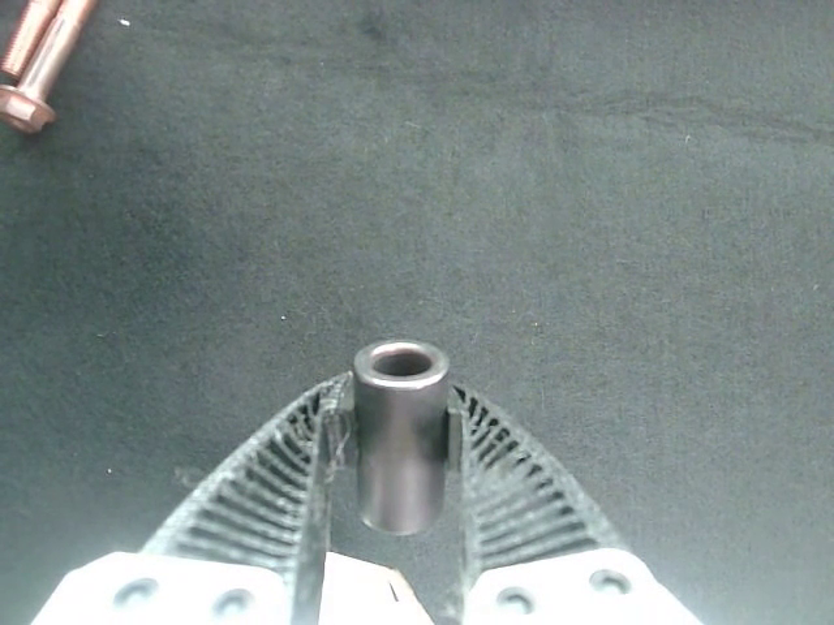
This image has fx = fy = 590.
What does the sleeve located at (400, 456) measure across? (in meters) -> roughly 0.019 meters
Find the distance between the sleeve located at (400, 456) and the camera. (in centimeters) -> roughly 12.1 centimeters
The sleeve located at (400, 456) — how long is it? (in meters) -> roughly 0.043 meters
